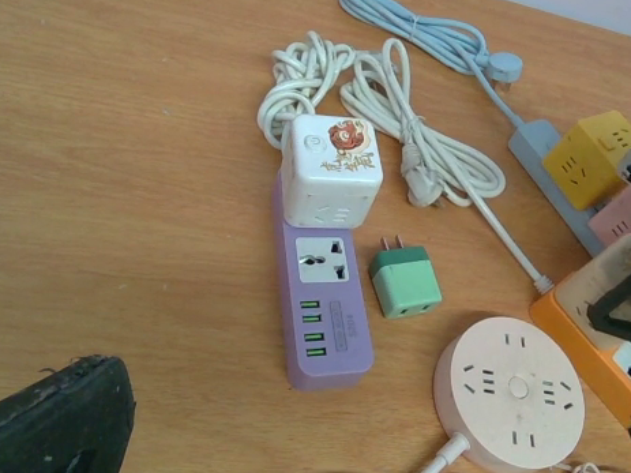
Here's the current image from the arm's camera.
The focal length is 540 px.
Right now, the white cube at [330, 169] is 0.24 m from the gripper tips.
In the gripper's forward direction, the gap from the tips to the green adapter at [402, 274] measures 0.25 m.
The side of the gripper that the green adapter at [402, 274] is on is the right.
